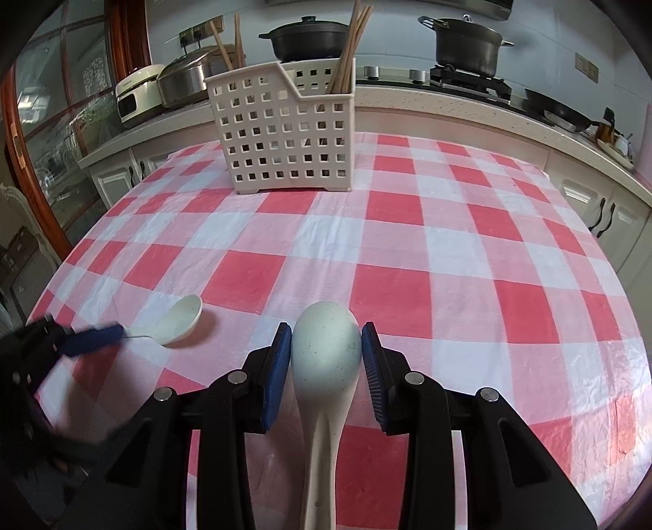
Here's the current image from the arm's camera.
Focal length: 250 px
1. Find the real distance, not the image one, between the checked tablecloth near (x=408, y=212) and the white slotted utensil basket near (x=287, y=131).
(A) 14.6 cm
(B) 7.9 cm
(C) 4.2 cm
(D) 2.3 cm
A
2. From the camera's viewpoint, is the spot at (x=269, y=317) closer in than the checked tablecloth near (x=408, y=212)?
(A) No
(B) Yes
B
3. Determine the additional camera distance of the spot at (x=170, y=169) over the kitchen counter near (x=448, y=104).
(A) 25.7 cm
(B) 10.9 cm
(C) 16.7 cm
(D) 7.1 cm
D
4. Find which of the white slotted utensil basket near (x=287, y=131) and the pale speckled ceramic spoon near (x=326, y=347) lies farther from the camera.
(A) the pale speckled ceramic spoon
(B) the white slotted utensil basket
B
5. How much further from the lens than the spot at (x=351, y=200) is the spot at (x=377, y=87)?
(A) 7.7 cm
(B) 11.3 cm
B
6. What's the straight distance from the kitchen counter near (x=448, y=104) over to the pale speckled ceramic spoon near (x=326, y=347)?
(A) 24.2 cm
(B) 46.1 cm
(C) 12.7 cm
B
